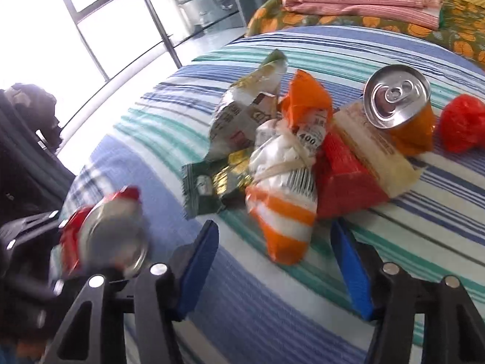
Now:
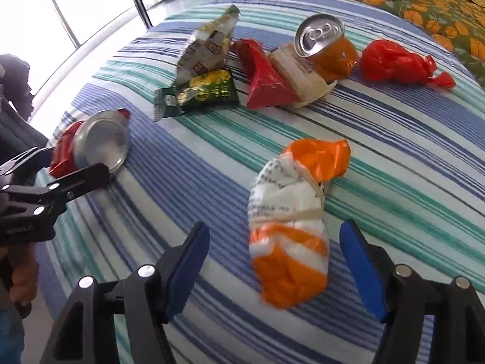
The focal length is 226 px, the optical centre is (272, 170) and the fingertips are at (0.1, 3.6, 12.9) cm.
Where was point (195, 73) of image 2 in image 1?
[235, 146]
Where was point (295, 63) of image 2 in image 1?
[370, 138]
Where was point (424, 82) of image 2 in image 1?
out of view
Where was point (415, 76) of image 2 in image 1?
out of view
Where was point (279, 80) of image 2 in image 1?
[356, 165]
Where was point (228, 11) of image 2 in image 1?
[270, 57]
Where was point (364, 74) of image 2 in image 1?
[443, 143]
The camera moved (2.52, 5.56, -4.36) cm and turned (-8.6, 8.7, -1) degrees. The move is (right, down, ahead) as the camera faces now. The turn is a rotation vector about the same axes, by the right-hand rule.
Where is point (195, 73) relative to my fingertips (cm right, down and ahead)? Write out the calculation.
Same point in image 1: (235, 146)
Lens distortion: too large to triangulate
Estimated depth ≈ 21.2 cm
Right of the camera ≈ -8.1 cm
Down from the camera ≈ -10.2 cm
From the fingertips = (right, down, depth) - fingertips = (-8.1, -10.2, 21.2) - (0.1, 3.6, 12.9) = (-8.2, -13.8, 8.3) cm
Between the fingers? no
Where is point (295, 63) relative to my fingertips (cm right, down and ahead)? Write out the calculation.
Same point in image 1: (370, 138)
Lens distortion: too large to triangulate
Estimated depth ≈ 19.2 cm
Right of the camera ≈ 2.1 cm
Down from the camera ≈ -9.9 cm
From the fingertips = (right, down, depth) - fingertips = (2.1, -9.9, 19.2) - (0.1, 3.6, 12.9) = (2.0, -13.5, 6.3) cm
Between the fingers? no
